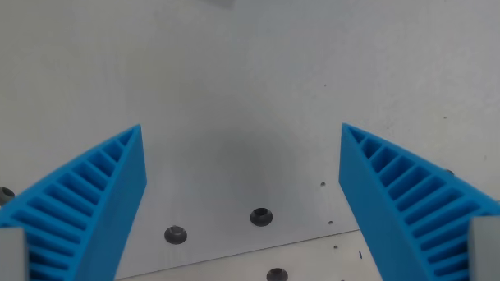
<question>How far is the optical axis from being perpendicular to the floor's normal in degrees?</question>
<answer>64</answer>
